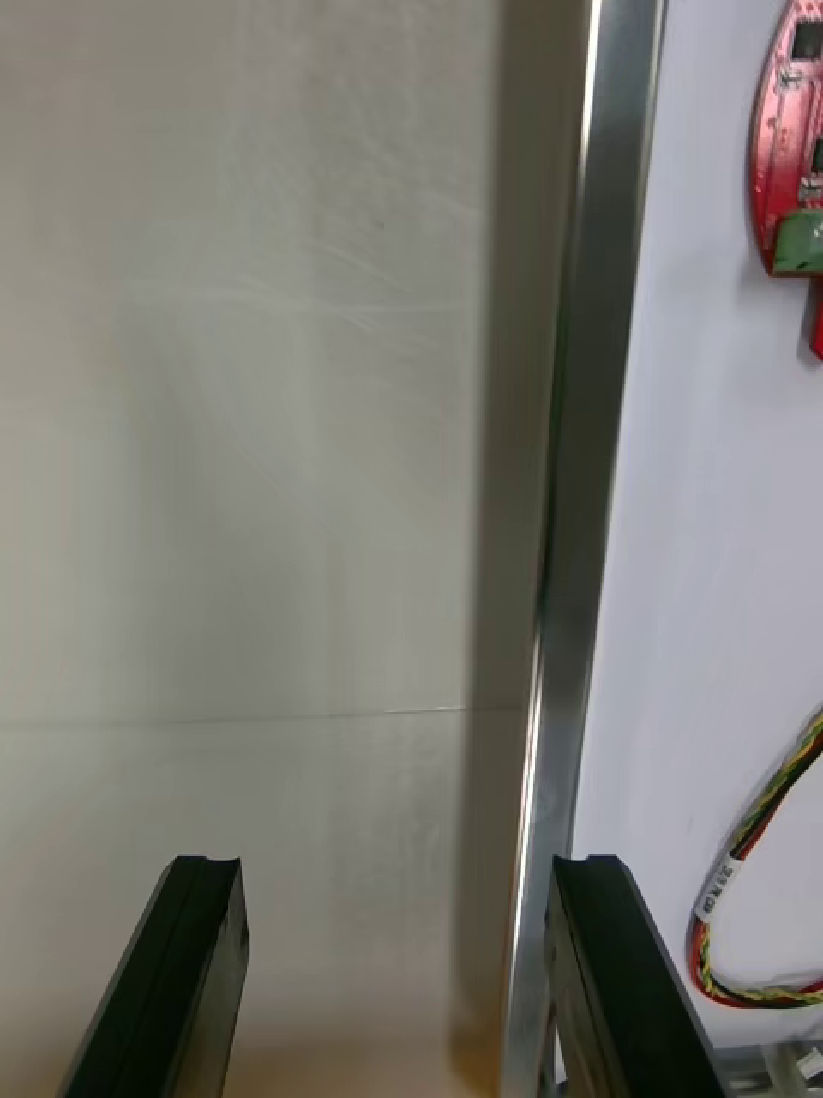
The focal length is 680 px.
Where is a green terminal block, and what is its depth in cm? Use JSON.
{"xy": [798, 242], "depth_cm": 13.4}
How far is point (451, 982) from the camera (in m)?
0.205
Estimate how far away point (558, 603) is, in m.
0.152
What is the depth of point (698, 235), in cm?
13.5
